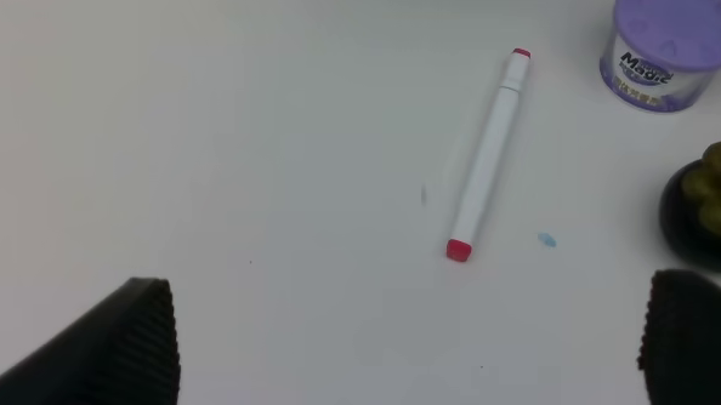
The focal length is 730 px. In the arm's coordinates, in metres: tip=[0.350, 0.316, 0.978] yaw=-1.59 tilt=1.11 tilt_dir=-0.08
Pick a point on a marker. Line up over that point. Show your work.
Marker: pixel (487, 154)
Spot straight below the gripper: below the image
Error right in the image ≈ 0.108 m
Error up in the image ≈ 0.273 m
Image right, in the arm's axes = (cos(yaw), sin(yaw)) = (cos(-1.59), sin(-1.59)) = (-0.019, -1.000)
Image up, in the arm's axes = (-sin(yaw), cos(yaw)) = (1.000, -0.019)
Move = error right · image right + error up · image up = 0.108 · (-0.019, -1.000) + 0.273 · (1.000, -0.019) = (0.271, -0.113) m
New position = tip + move = (0.350, 0.316) + (0.271, -0.113) = (0.621, 0.203) m
Distance to move = √(0.271² + (-0.113)²) = 0.294 m
Lined up already (within 0.02 m)? 0.294 ≥ 0.02, so no
